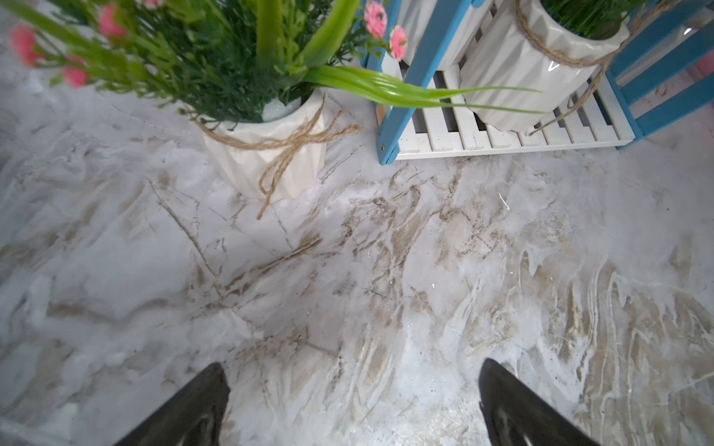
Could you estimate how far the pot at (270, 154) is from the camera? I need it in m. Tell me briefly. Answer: From where the picture was taken, the pot at (270, 154) is about 0.147 metres away.
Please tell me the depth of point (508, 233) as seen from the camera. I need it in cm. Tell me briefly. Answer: In camera coordinates, point (508, 233) has a depth of 23.1 centimetres.
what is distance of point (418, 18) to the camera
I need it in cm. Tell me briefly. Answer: In camera coordinates, point (418, 18) has a depth of 20.2 centimetres.
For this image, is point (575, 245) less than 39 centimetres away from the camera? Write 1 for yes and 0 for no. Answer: 1
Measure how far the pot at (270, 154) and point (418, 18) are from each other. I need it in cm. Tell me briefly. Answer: The direct distance between the pot at (270, 154) and point (418, 18) works out to 16.5 centimetres.
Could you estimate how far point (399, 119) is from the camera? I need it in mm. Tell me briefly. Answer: Looking through the camera, point (399, 119) is about 180 millimetres away.
